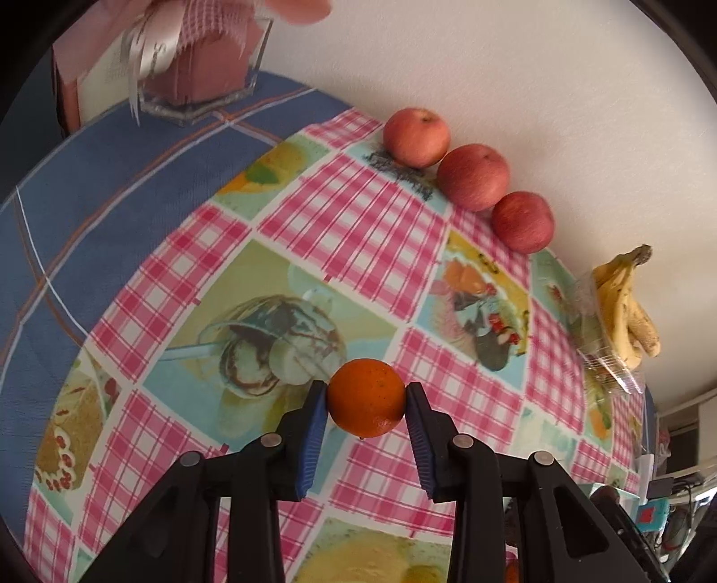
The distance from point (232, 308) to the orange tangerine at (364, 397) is 96 mm.
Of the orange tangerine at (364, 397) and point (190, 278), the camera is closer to the orange tangerine at (364, 397).
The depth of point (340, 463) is 137 mm.
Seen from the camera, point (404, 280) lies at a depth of 195 mm.
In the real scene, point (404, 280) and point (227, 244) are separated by 125 mm, point to point.
